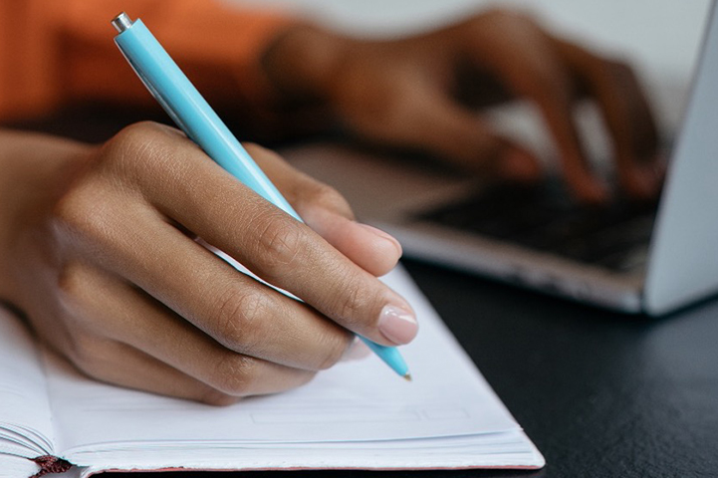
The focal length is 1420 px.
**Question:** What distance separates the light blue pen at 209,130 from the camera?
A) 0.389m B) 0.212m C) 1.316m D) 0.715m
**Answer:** A

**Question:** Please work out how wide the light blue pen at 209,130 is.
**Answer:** 0.008m

